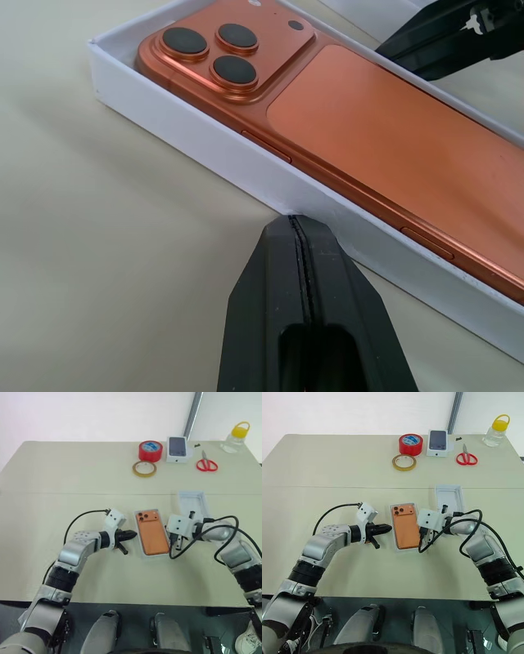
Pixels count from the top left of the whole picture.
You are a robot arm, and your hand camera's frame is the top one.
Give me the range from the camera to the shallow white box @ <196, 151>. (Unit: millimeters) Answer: Looks like 99 mm.
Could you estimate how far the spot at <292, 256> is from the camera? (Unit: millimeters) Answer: That's 69 mm.
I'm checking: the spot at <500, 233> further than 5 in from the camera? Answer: No.
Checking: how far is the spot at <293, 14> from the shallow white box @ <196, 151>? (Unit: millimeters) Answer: 83 mm
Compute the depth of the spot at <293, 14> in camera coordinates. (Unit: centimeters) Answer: Estimated at 13.8 cm.
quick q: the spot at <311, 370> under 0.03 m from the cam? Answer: No.
